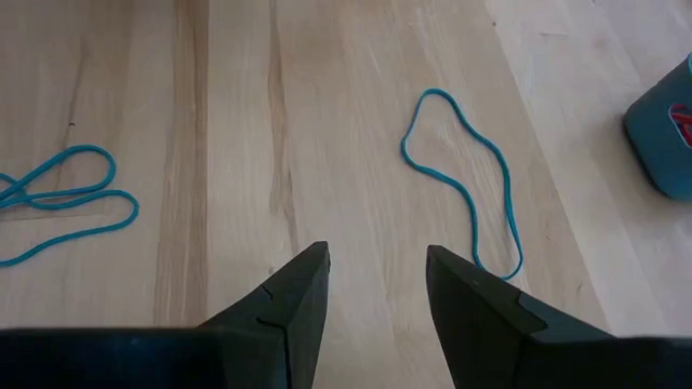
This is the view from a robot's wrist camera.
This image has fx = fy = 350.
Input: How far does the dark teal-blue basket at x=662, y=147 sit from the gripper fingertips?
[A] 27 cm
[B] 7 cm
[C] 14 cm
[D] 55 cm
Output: [A]
